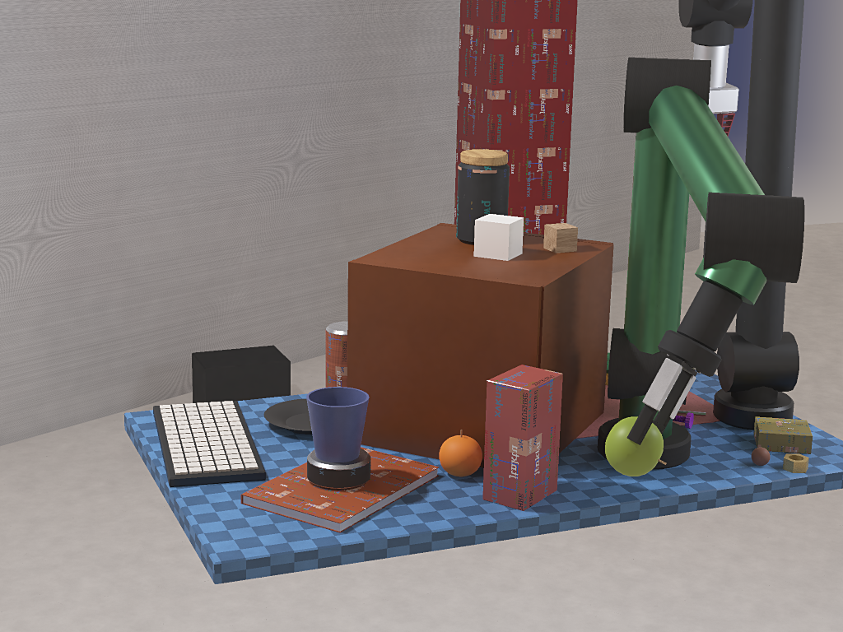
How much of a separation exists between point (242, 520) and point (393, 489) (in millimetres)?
207

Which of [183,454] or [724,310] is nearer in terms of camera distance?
[724,310]

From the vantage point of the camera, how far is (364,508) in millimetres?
1816

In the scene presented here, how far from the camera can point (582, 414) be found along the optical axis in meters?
2.13

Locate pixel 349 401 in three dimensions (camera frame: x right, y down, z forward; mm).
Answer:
(-97, 115, 1916)

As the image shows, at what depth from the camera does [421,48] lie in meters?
5.44

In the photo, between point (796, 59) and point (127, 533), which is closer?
point (796, 59)

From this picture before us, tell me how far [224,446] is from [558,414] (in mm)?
481

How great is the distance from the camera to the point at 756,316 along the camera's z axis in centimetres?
215.2

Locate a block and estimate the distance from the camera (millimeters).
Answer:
[498,237], 2040 millimeters

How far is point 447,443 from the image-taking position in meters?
1.95

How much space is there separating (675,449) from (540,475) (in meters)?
0.24

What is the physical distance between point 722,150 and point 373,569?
2.09 meters

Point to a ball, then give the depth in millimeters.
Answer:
[761,456], 2015 millimeters

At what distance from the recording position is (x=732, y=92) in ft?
7.97

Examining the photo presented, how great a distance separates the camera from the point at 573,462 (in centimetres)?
202.8

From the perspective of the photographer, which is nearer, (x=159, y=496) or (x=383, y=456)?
(x=383, y=456)

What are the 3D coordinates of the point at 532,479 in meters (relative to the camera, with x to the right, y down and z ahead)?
(0.144, 0.213, 1.857)

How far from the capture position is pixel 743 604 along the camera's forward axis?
11.354 ft
